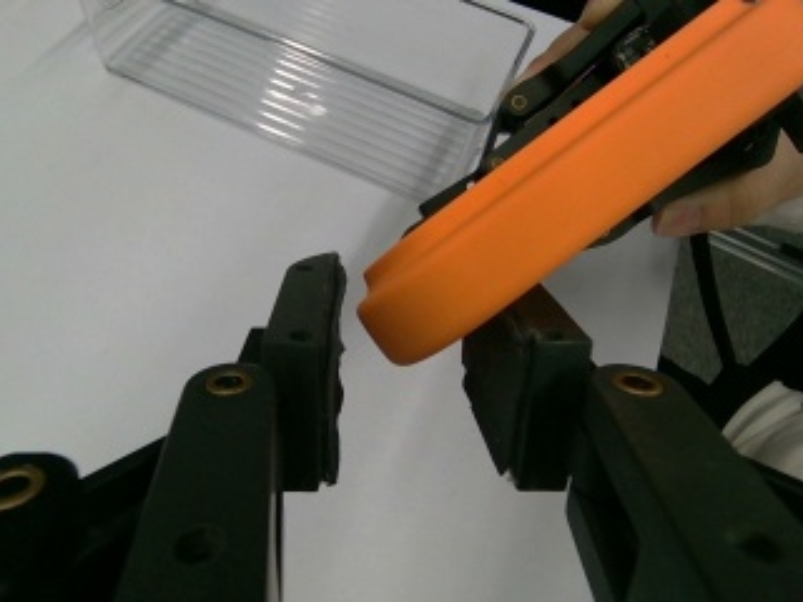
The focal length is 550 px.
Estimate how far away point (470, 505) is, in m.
0.254
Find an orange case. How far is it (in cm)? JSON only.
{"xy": [744, 56], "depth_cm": 7.4}
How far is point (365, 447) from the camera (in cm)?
26.1
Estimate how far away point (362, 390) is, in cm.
27.5
